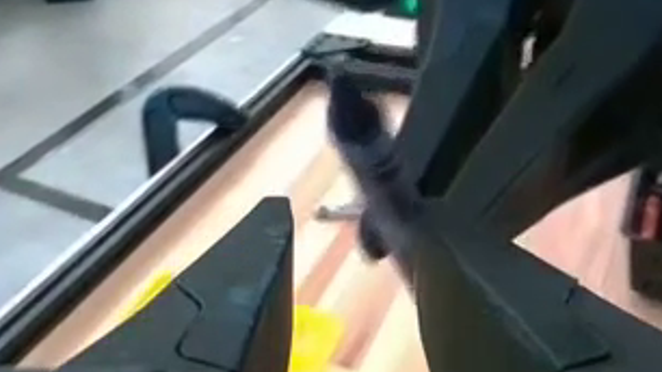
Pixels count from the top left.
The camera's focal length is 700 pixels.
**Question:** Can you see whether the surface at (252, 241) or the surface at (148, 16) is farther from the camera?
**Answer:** the surface at (148, 16)

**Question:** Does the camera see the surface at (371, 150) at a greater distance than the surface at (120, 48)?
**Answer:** no

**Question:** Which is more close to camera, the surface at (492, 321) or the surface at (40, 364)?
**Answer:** the surface at (492, 321)

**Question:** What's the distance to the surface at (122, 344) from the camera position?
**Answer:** 6.3 cm

